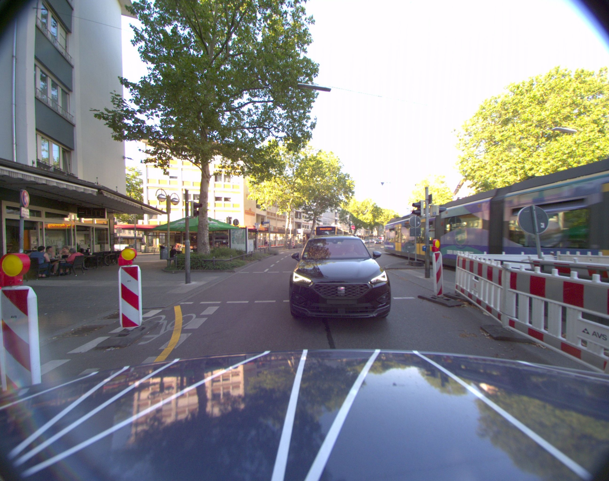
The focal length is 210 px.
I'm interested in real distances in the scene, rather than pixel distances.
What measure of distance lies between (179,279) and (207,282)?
1.64 m

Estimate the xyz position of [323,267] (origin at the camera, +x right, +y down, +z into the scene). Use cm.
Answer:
(38, 52, 445)

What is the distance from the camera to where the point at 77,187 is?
25.2 feet

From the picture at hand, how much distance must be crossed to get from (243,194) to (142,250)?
1835cm

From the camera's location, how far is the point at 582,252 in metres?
5.24

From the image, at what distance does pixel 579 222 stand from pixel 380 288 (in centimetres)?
565

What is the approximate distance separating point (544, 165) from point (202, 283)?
3296 centimetres

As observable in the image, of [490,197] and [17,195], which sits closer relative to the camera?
[17,195]

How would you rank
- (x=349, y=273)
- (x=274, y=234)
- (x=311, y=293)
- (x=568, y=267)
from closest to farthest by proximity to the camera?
1. (x=311, y=293)
2. (x=349, y=273)
3. (x=568, y=267)
4. (x=274, y=234)

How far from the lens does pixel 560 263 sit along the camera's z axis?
16.2ft

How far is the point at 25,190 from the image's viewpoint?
7.99 metres

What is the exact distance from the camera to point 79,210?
1160cm

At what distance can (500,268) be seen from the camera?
175 inches

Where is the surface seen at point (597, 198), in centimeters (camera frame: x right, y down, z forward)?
(647, -99, 474)

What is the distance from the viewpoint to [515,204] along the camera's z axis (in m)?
6.61

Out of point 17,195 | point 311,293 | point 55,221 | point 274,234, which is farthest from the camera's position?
point 274,234

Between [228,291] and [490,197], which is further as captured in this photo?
[490,197]

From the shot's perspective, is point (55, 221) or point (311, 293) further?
point (55, 221)

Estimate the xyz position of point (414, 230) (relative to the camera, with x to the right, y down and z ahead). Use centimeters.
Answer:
(560, -65, 1102)

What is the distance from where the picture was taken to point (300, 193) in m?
32.7

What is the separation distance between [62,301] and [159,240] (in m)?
31.2

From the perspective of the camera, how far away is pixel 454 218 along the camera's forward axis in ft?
30.9

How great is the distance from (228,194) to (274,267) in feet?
75.4
